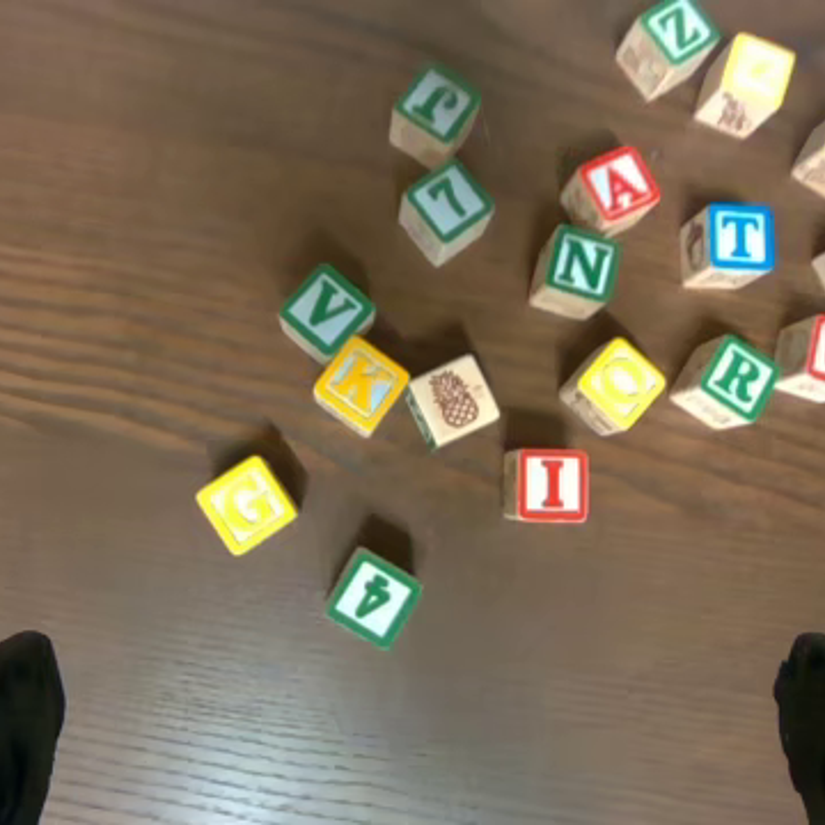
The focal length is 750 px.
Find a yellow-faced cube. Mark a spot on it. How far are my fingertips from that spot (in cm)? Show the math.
Where the fingertips would meet: pixel (406, 676), depth ≈ 9.5 cm
Yellow-faced cube: pixel (248, 505), depth ≈ 29.9 cm
Forward = object depth - fingertip depth = 29.9 - 9.5 = 20.4 cm
Right of the fingertips ≈ -6.5 cm
Down from the fingertips ≈ 0.3 cm
Distance = sqrt(forward^2 + right^2 + down^2) = sqrt(20.4^2 + (-6.5)^2 + 0.3^2) = 21.4 cm
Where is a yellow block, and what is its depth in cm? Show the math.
Position in the image: (624, 381)
Edge pixels: (597, 407), (646, 358)
Span in the image = sqrt((646 - 597)^2 + (407 - 358)^2) = 69 px
Physical span ≈ 3.1 cm
Depth = focal length * physical span / span in the image = 750 * 3.1 / 69 = 33.7 cm
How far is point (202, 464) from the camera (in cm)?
32.8
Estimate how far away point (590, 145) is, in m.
0.364
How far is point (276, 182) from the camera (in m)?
0.347
